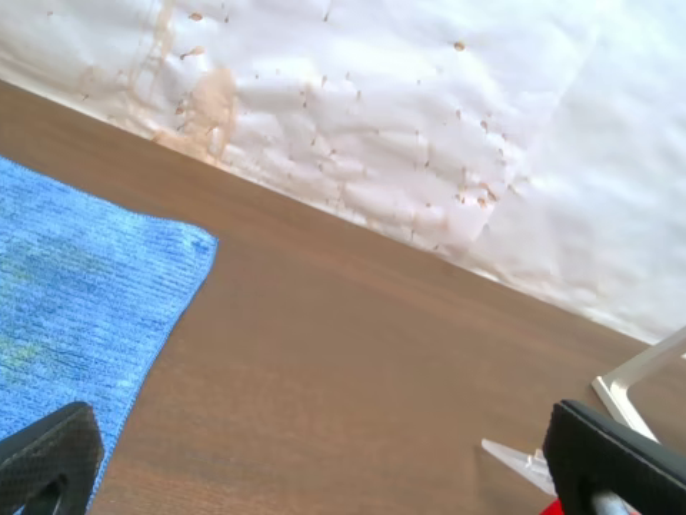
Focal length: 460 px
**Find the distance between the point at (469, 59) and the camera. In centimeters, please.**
54.7cm.

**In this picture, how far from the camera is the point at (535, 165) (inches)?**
23.9in.

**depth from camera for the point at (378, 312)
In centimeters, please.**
47.1cm.

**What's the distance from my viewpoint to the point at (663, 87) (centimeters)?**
57.5cm.

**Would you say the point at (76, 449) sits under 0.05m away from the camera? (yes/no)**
No.

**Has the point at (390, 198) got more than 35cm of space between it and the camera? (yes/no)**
Yes.

